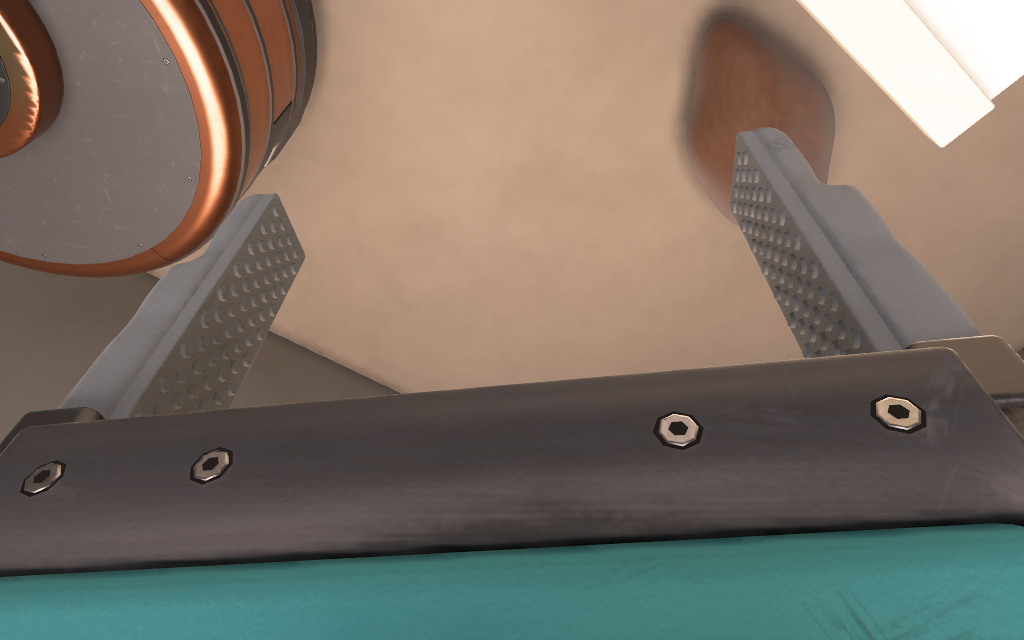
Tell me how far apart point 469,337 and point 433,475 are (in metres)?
1.498

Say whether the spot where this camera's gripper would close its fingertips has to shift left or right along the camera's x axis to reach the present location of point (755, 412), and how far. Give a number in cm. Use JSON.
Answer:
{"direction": "right", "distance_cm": 2.7}

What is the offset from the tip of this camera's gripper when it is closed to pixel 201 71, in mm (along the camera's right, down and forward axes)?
(-360, -260, 548)

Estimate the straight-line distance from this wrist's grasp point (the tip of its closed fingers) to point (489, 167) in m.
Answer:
1.128

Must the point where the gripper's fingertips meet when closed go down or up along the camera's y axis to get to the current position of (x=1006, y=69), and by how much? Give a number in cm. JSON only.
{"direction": "up", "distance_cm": 12.3}

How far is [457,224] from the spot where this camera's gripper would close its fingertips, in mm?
1202

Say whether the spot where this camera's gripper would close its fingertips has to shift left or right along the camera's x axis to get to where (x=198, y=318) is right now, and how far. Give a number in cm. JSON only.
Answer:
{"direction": "left", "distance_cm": 5.8}

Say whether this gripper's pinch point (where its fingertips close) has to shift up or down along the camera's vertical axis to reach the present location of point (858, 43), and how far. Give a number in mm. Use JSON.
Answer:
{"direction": "up", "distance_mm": 132}

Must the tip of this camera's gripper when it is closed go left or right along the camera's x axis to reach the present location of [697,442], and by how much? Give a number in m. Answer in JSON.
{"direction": "right", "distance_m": 0.020}

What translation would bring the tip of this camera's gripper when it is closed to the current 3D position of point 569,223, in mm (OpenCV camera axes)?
(129, -183, 1173)

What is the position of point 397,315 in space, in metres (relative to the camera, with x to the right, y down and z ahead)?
(-0.289, -0.011, 1.511)

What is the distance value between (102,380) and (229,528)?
59mm

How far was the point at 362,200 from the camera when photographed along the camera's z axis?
129.9cm

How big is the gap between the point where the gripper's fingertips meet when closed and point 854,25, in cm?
31.2

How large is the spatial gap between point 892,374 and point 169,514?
7.6cm

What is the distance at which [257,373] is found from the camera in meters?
1.455

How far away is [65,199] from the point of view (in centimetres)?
81.0

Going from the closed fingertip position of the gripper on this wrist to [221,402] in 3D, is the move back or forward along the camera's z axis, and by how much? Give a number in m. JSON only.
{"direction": "back", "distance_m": 0.032}

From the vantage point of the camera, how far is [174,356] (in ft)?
0.349

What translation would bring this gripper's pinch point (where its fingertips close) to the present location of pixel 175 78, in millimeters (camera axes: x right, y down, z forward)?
(-392, -253, 550)
